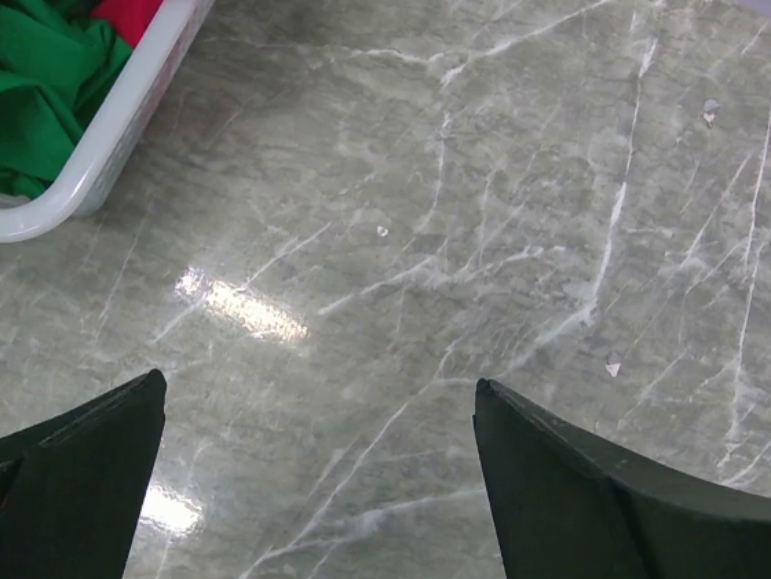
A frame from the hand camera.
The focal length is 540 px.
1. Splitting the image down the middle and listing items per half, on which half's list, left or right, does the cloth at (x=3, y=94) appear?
Left
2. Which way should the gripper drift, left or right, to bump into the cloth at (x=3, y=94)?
Left
